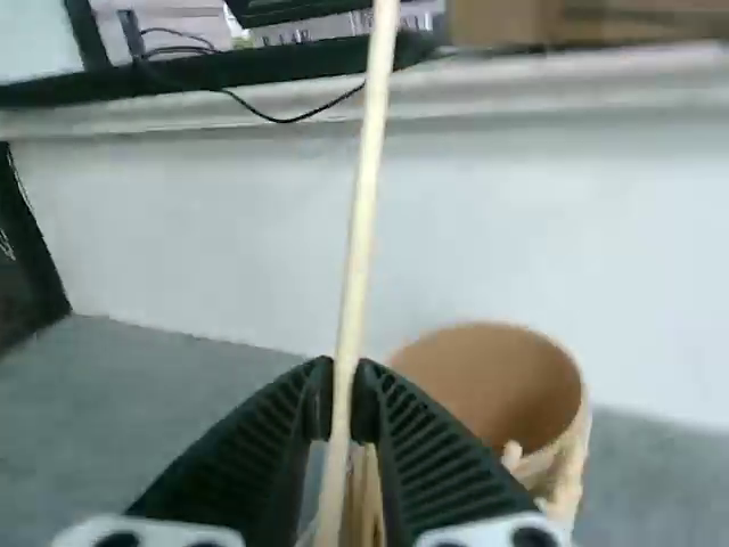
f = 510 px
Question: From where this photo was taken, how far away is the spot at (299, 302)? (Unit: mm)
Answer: Maybe 525 millimetres.

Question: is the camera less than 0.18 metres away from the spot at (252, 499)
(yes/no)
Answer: yes

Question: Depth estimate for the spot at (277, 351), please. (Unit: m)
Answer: It's roughly 0.538 metres from the lens.

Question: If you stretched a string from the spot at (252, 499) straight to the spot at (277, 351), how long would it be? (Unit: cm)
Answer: About 46.5 centimetres.

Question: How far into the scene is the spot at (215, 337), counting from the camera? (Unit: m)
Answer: Approximately 0.606 metres.

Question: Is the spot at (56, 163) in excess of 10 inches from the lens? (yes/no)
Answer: yes

